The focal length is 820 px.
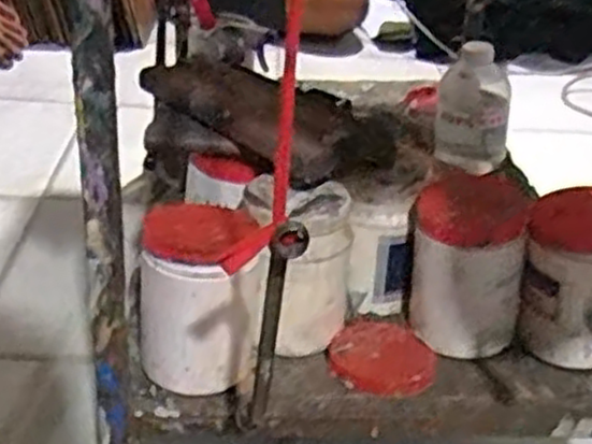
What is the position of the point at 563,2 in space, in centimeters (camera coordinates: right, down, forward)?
(75.6, -62.2, 232.6)

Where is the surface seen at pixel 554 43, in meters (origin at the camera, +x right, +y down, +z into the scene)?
(0.728, -0.504, 2.317)

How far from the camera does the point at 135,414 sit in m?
0.716

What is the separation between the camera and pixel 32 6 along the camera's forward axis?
190.0 cm

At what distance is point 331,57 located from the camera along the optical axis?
216.1 cm

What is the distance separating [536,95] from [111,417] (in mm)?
1609

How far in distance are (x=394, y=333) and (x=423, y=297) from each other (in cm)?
4.9

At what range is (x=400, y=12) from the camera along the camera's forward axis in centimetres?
214.3

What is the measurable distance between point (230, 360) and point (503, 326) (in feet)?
0.915

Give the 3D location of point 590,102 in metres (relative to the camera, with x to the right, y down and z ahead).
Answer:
(0.696, -0.284, 1.955)

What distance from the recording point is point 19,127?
1.607 metres

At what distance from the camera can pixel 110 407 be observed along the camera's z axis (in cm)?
70.5

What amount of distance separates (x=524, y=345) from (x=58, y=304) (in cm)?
65.5

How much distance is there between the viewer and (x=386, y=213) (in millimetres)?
817

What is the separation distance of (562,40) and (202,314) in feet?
6.278

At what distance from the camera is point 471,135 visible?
1.204m

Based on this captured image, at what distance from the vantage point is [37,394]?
3.205ft
